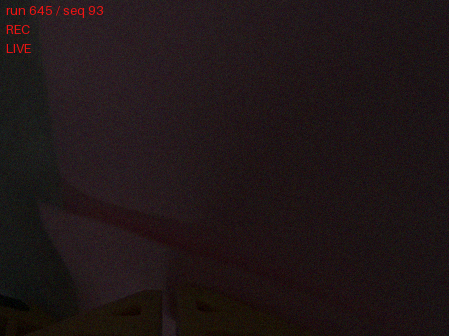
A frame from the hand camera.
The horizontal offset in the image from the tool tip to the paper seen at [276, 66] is 0.7 inches to the right.
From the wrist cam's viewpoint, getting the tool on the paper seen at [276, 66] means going up.
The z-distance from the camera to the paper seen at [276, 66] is 2.8 inches.
